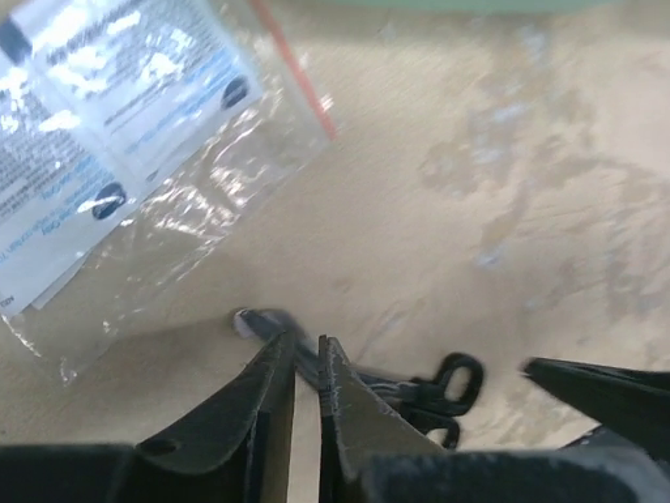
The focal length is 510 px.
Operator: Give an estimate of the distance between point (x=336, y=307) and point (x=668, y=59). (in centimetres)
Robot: That's roughly 26.2 cm.
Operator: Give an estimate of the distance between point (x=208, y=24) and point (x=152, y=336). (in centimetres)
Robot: That's roughly 9.7 cm.
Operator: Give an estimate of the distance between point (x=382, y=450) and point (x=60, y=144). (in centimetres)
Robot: That's roughly 11.1 cm.
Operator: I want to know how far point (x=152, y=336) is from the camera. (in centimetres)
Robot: Maybe 16.2 cm.
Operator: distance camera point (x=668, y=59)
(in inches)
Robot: It's 11.9 in away.
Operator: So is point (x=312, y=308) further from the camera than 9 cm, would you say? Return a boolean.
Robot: true
